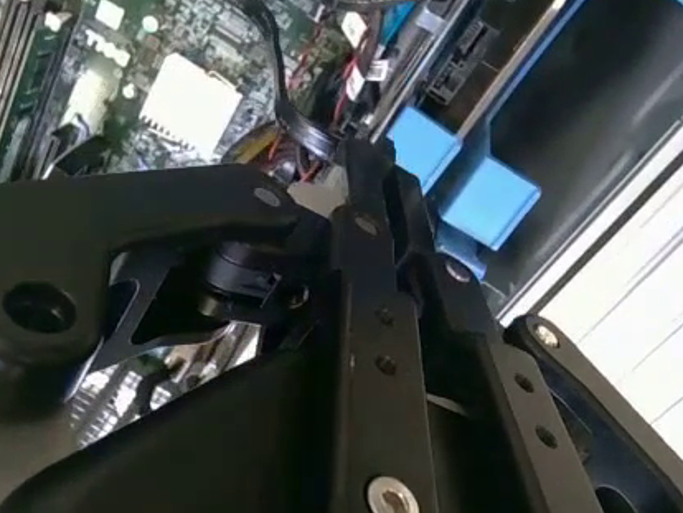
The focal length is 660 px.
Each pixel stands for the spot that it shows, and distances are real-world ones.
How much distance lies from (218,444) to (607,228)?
0.155 metres

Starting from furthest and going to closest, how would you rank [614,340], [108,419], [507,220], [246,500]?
[108,419]
[614,340]
[507,220]
[246,500]

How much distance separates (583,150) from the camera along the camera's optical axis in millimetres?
233

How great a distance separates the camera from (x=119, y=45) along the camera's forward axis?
0.344 metres

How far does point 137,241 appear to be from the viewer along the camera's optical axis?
0.088 meters

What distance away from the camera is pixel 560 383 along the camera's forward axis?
0.110 metres

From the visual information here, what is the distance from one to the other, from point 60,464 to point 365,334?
0.040 m

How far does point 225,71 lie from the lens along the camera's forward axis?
339 millimetres

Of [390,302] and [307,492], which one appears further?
[390,302]

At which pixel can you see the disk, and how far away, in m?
(518,25), 0.183 m

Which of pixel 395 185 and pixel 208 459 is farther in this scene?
pixel 395 185

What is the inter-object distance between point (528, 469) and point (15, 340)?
58mm

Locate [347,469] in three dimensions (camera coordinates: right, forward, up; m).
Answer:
(0.001, 0.068, -0.022)

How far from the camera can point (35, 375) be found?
2.66 inches

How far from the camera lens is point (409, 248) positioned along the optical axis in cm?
12.7

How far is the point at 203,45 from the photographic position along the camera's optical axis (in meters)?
0.335

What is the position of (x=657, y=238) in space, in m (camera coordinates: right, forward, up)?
(0.177, 0.361, 0.010)

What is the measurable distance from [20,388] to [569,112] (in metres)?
0.247
